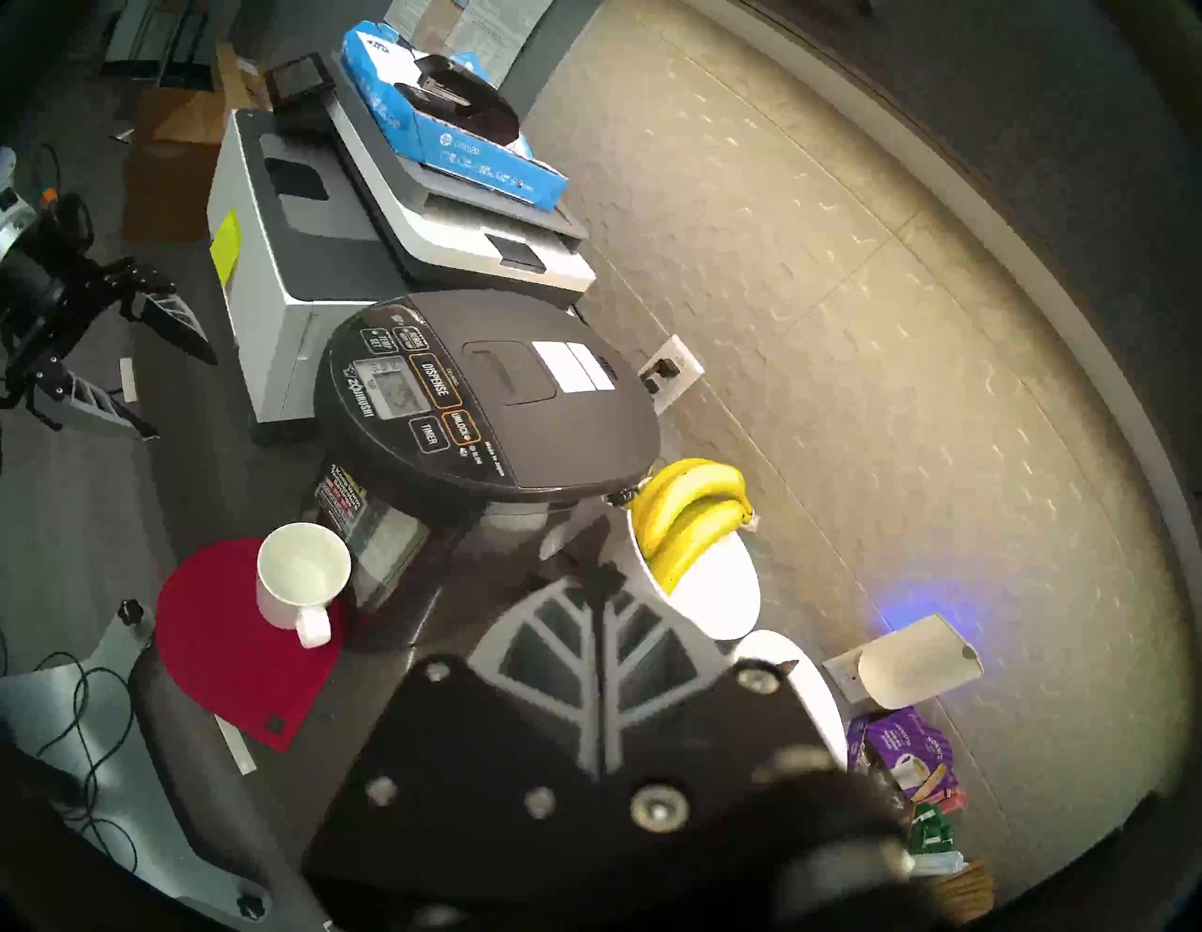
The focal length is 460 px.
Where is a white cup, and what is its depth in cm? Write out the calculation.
Location: (302, 558)
Edges: (257, 569), (337, 594)
Size in pixels = sqrt((337 - 257)^2 + (594 - 569)^2) = 84 px
Actual size: about 7.2 cm
Distance from the camera = focal length * actual size / size in pixels = 460 * 7.2 / 84 = 39.4 cm
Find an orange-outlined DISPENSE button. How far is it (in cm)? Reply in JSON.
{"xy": [427, 367], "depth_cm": 28.1}
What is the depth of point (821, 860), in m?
0.042
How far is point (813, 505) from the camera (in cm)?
60.3
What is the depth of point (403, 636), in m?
0.422
